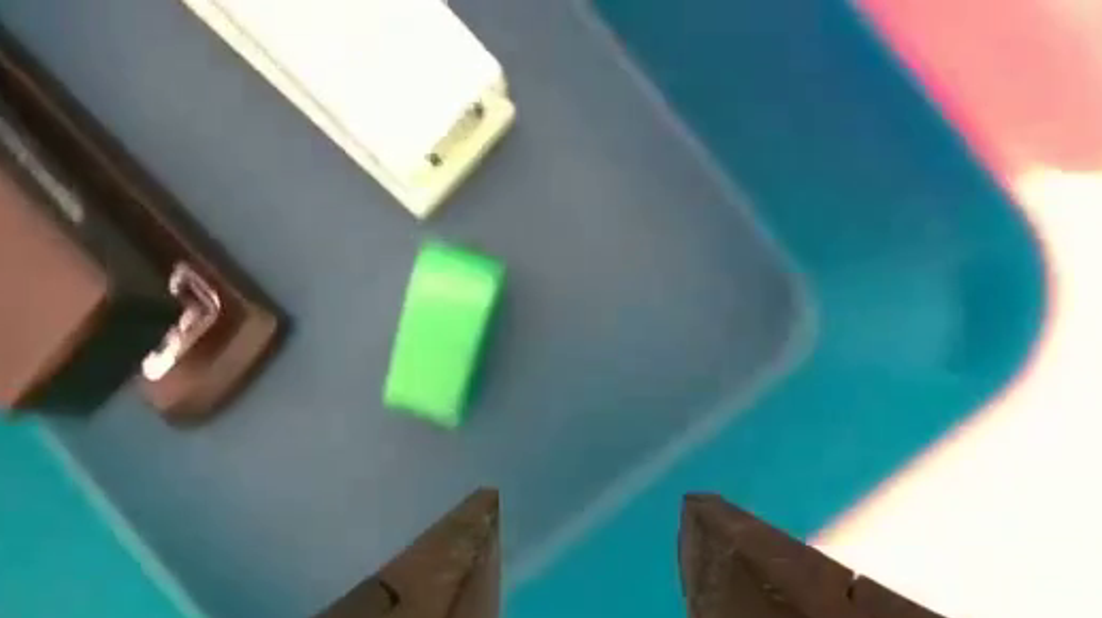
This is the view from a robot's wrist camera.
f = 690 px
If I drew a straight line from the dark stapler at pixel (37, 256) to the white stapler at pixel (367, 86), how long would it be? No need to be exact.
approximately 6 centimetres
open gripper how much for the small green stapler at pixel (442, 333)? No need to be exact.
approximately 2 centimetres
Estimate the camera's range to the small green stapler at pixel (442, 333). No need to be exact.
approximately 15 centimetres
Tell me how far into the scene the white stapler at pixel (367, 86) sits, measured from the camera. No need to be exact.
approximately 13 centimetres
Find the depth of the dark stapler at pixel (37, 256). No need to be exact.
approximately 11 centimetres
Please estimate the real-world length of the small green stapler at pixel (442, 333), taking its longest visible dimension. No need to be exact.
approximately 4 centimetres
